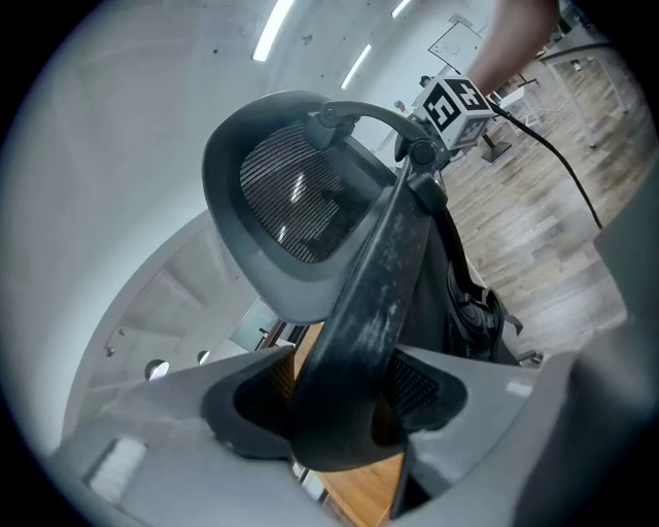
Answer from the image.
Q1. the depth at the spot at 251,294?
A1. roughly 5.555 m

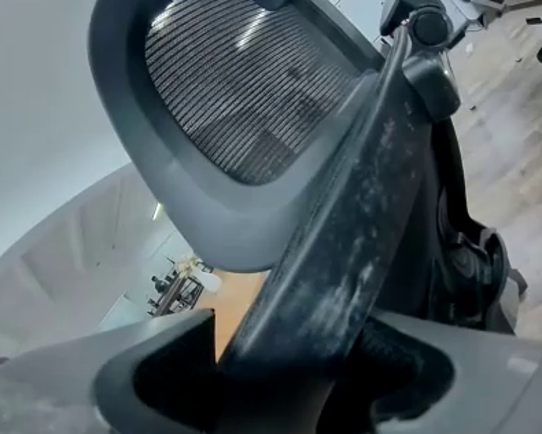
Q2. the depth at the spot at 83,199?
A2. roughly 1.520 m

